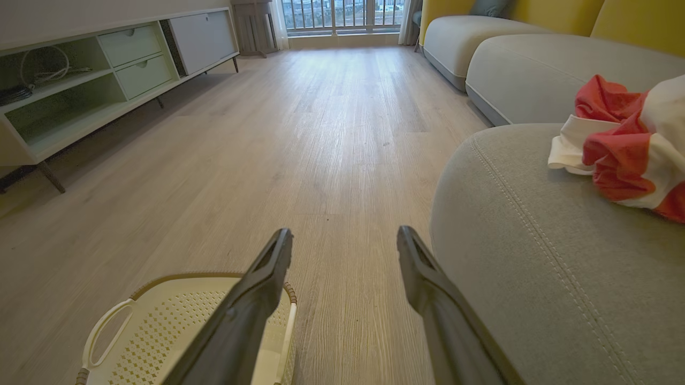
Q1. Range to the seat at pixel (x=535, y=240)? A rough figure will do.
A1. Around 26 cm

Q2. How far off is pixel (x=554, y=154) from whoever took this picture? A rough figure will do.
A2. Around 31 cm

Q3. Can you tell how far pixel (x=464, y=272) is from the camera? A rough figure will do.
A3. Around 39 cm

